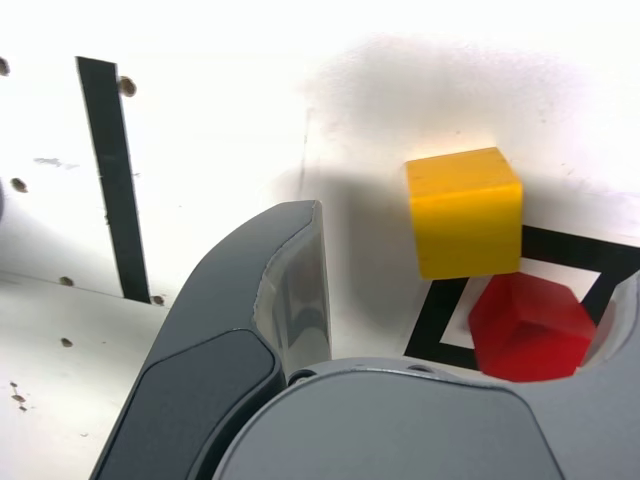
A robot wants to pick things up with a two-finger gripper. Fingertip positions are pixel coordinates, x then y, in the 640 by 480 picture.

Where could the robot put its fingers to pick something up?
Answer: [[386, 212], [530, 192]]

